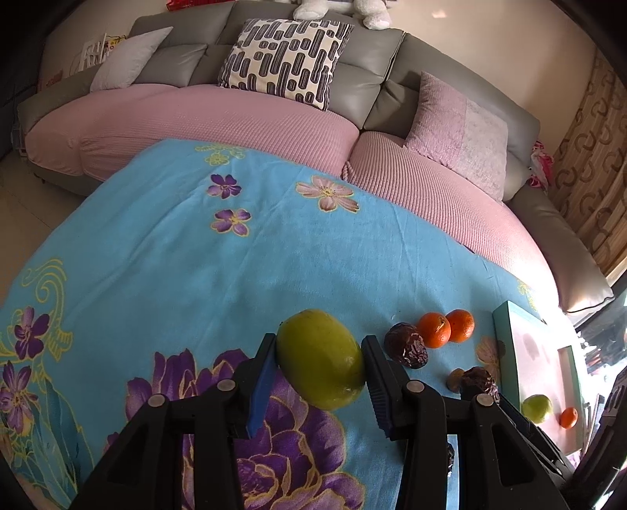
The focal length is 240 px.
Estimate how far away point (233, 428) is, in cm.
6.1
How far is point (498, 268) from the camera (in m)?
0.360
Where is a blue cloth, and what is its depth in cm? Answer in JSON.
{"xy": [176, 267], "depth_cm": 17.9}
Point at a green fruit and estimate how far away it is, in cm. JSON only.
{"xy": [321, 359], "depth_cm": 9.6}
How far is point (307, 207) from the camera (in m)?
0.279
